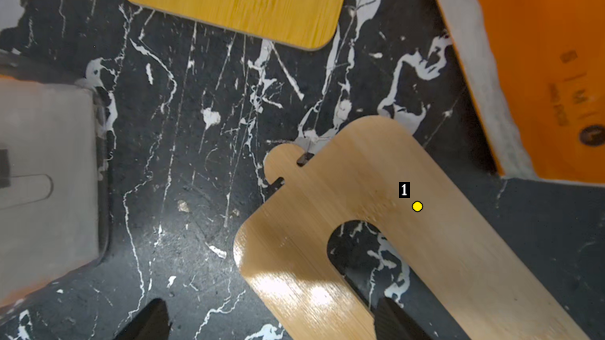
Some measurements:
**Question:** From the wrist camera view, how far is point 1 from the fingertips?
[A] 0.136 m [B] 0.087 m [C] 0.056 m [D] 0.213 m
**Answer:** B

